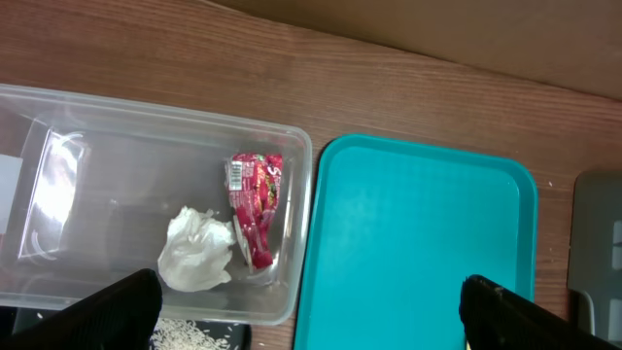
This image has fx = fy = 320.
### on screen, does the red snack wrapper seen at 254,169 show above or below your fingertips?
Above.

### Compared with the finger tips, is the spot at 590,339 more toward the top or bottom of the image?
Bottom.

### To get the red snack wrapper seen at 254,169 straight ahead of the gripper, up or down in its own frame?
Down.

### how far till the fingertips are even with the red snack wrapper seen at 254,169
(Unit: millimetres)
266 millimetres.

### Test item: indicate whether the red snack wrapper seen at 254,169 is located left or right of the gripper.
Left.

